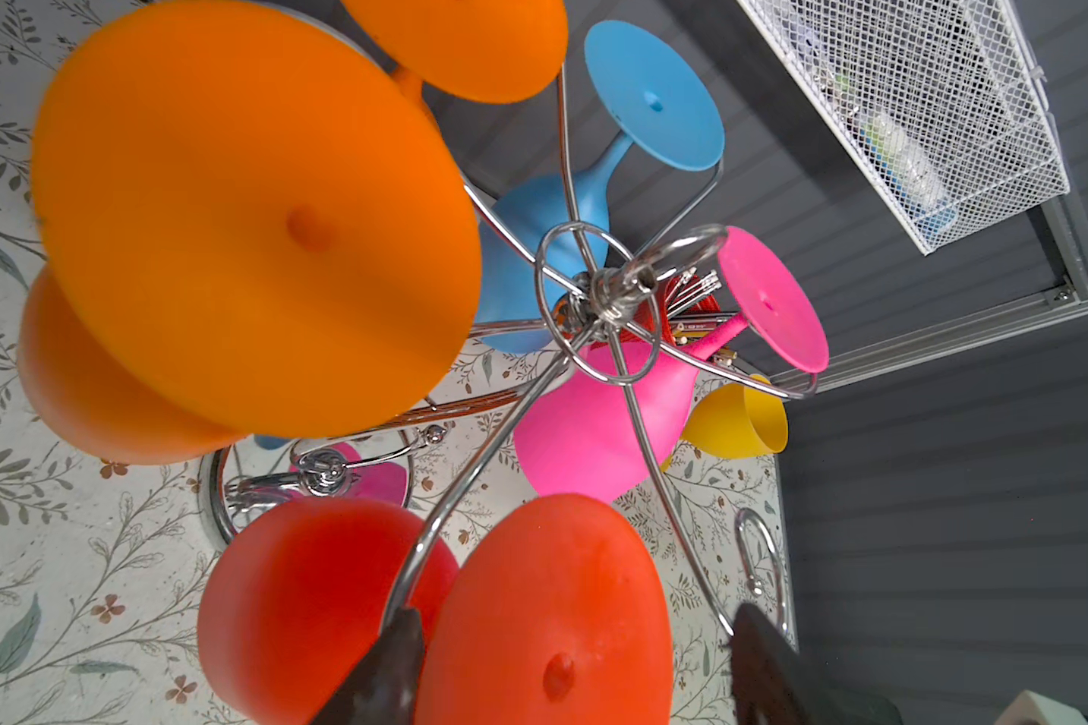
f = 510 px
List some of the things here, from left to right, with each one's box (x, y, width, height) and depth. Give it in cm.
1. blue plastic wine glass: [476, 20, 249, 335], 22.9 cm
2. yellow cup: [682, 383, 107, 76], 54.5 cm

